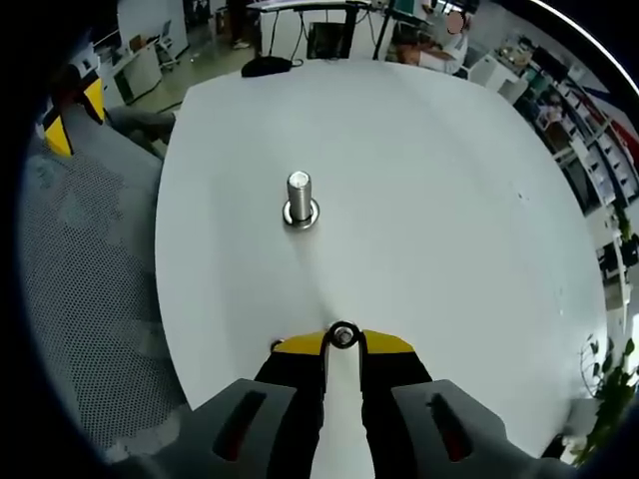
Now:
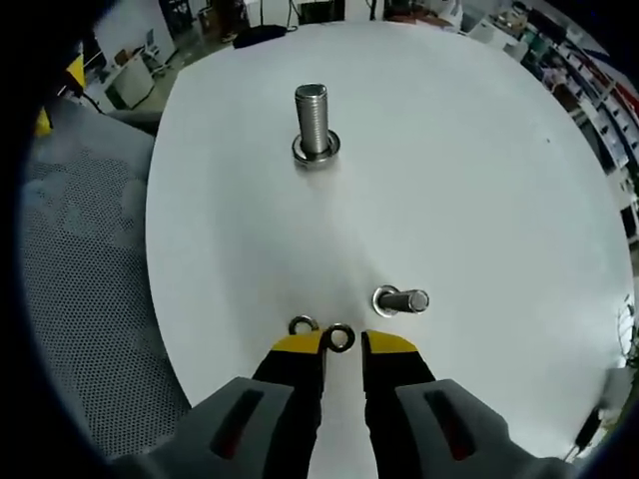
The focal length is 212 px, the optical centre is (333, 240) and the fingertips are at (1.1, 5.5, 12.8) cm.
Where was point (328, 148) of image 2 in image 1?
[311, 216]
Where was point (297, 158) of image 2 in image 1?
[284, 220]
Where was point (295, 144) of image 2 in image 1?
[284, 207]
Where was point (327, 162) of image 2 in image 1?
[309, 227]
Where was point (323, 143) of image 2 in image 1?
[307, 213]
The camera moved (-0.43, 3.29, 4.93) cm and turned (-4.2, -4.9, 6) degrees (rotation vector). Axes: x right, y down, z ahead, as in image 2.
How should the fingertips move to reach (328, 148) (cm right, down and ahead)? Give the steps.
In image 1: (311, 216)
Lens distortion: too large to triangulate
Depth by eye ≈ 14.8 cm
Right of the camera ≈ -0.4 cm
Down from the camera ≈ -6.9 cm
From the fingertips = (right, down, depth) − fingertips = (-0.4, -6.9, 14.8) − (1.1, 5.5, 12.8) = (-1.5, -12.4, 2.0) cm
Would closing now pinch that exact spot? no
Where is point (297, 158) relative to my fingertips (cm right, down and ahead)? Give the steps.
In image 1: (284, 220)
Lens distortion: too large to triangulate
Depth by eye ≈ 15.1 cm
Right of the camera ≈ -2.8 cm
Down from the camera ≈ -6.3 cm
From the fingertips = (right, down, depth) − fingertips = (-2.8, -6.3, 15.1) − (1.1, 5.5, 12.8) = (-3.9, -11.8, 2.3) cm
Would closing now pinch that exact spot? no
